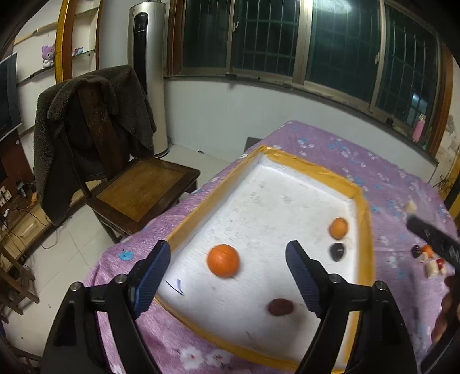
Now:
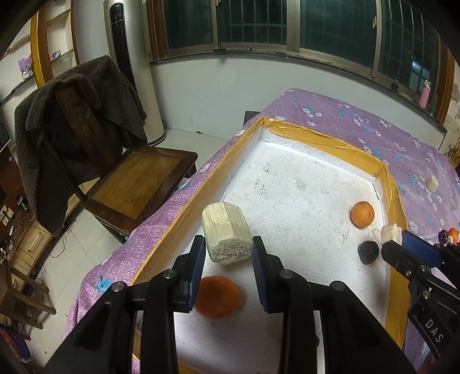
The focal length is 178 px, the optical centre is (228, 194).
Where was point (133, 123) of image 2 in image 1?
[143, 133]
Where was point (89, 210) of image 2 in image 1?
[93, 207]
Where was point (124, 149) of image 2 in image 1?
[131, 157]
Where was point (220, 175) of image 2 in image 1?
[228, 184]
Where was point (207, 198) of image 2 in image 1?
[215, 201]
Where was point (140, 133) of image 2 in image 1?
[149, 144]
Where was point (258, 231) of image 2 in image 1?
[252, 227]
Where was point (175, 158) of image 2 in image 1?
[179, 172]
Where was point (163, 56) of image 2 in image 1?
[177, 73]
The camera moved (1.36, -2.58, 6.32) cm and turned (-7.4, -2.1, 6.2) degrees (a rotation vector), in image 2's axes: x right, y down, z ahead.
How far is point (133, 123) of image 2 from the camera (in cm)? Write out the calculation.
Same point in image 1: (143, 133)
Lens distortion: too large to triangulate
Estimated depth: about 69.6 cm
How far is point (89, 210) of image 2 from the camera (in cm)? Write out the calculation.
Same point in image 1: (93, 207)
Lens distortion: too large to triangulate
Estimated depth: about 54.5 cm
